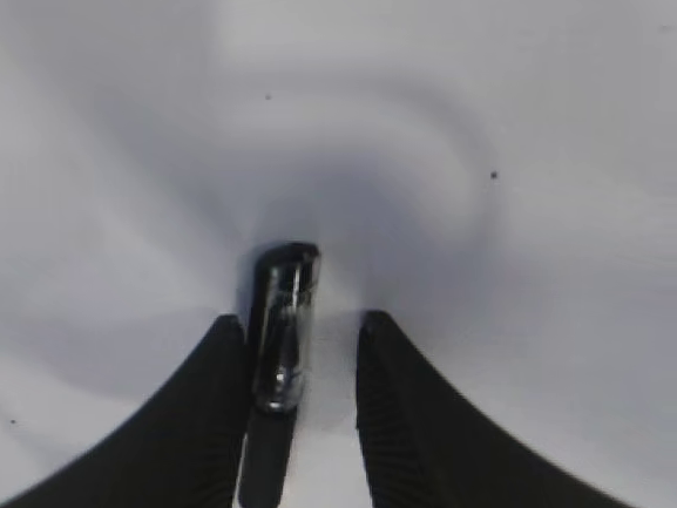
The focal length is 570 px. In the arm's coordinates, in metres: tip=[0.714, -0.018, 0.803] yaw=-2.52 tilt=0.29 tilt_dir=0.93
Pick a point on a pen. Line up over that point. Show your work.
Pen: at (283, 345)
Going straight down, the gripper lands at: (299, 331)
Error right in the image ≈ -0.001 m
Error up in the image ≈ 0.004 m
Image right, in the arm's axes = (cos(yaw), sin(yaw)) = (cos(-2.52), sin(-2.52)) = (-0.813, -0.582)
Image up, in the arm's axes = (-sin(yaw), cos(yaw)) = (0.582, -0.813)
Move = error right * image right + error up * image up = -0.001 * (-0.813, -0.582) + 0.004 * (0.582, -0.813) = (0.003, -0.003) m
Goal = tip + move = (0.714, -0.018) + (0.003, -0.003) = (0.717, -0.021) m
Length of the move = sqrt(0.003^2 + (-0.003)^2) = 0.004 m
Lined up to begin with (within 0.02 m)? 0.004 < 0.02, so yes
